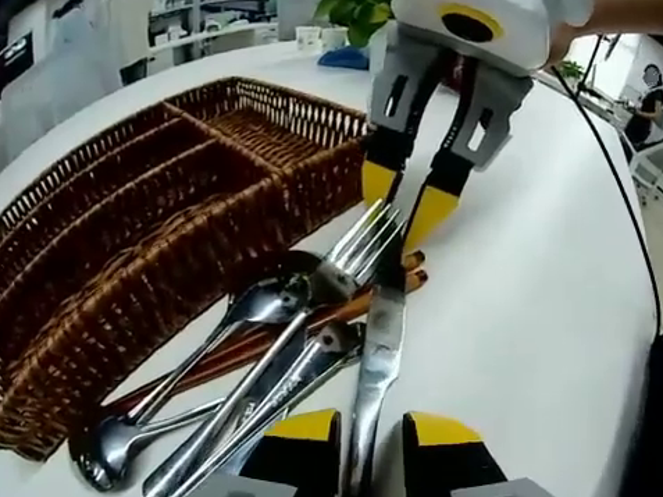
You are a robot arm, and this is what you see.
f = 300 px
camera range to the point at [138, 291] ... 0.116 meters.
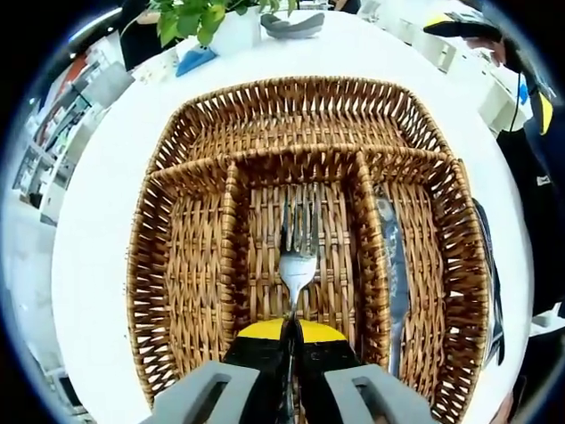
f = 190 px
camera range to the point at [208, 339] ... 0.117 meters.
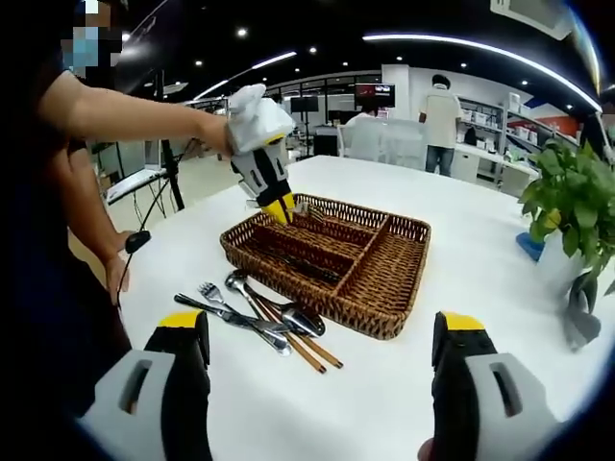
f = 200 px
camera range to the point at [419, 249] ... 0.381 meters.
